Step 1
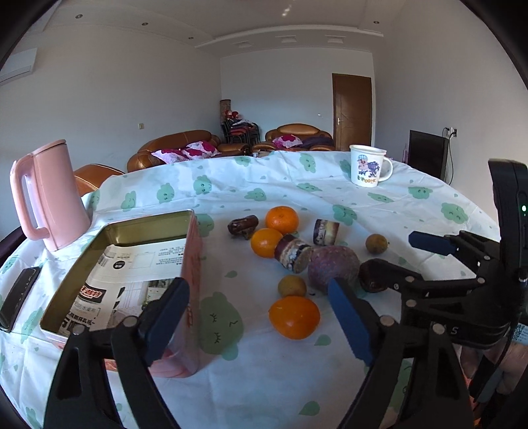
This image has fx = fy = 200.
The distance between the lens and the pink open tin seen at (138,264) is 0.23 m.
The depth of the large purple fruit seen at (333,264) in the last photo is 0.16 m.
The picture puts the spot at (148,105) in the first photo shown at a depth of 2.35 m.
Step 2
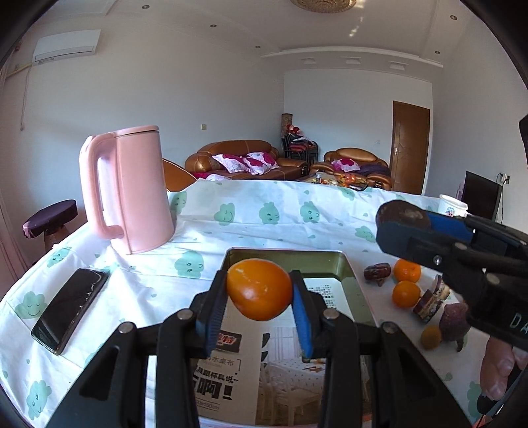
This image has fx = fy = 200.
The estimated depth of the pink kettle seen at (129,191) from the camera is 0.27 m.
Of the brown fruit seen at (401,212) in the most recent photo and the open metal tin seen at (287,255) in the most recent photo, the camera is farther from the open metal tin.
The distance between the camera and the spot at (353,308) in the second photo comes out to 0.19 m.
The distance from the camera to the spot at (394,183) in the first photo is 0.43 m.
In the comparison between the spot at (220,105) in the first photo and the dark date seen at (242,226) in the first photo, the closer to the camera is the dark date seen at (242,226) in the first photo.
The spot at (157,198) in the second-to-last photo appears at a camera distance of 0.43 m.
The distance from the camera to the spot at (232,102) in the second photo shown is 3.00 m.
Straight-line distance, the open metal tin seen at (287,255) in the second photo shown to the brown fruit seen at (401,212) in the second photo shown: 0.17 m.
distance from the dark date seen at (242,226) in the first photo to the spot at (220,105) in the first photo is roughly 4.94 m
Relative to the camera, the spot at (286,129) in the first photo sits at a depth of 3.78 m.
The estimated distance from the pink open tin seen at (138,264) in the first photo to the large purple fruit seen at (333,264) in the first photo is 0.23 m.
